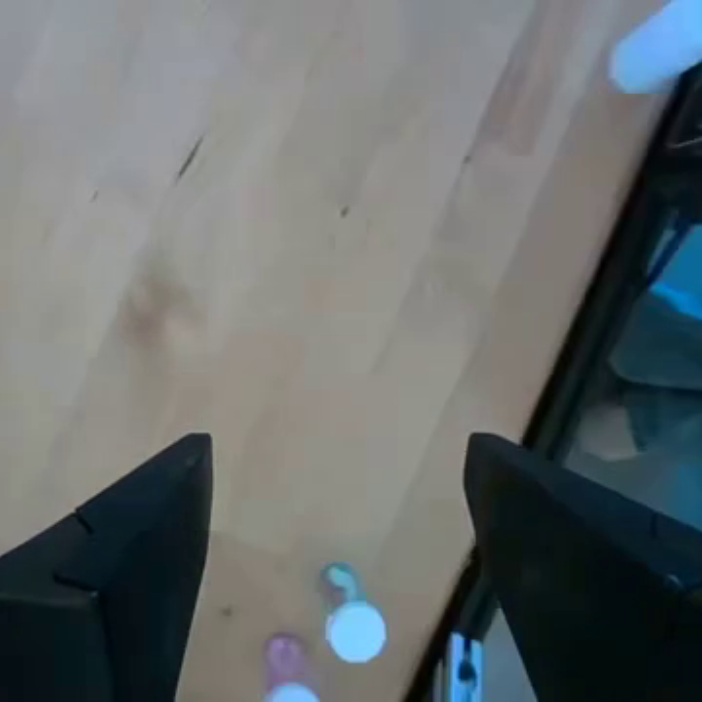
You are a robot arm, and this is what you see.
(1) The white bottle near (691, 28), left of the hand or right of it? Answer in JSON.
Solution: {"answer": "right"}
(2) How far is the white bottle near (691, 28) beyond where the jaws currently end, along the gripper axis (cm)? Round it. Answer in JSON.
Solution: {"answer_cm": 24}
